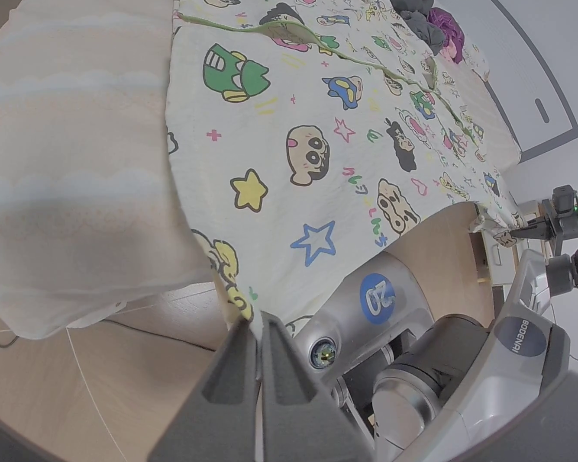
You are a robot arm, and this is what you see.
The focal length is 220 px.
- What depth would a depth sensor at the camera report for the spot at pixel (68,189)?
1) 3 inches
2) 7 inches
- 1) 3 inches
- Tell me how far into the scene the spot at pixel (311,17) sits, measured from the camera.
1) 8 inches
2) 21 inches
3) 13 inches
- 1) 8 inches
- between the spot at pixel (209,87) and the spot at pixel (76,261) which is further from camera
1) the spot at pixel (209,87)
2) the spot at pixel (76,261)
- 1) the spot at pixel (209,87)
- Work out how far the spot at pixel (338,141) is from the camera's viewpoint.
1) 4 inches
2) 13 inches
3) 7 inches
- 3) 7 inches
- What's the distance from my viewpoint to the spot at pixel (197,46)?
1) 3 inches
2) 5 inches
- 2) 5 inches
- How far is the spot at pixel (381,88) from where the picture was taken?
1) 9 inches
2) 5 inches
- 1) 9 inches
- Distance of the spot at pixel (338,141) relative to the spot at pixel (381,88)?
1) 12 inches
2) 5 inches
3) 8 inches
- 2) 5 inches
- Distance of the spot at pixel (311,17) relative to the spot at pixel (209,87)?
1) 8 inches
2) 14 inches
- 1) 8 inches
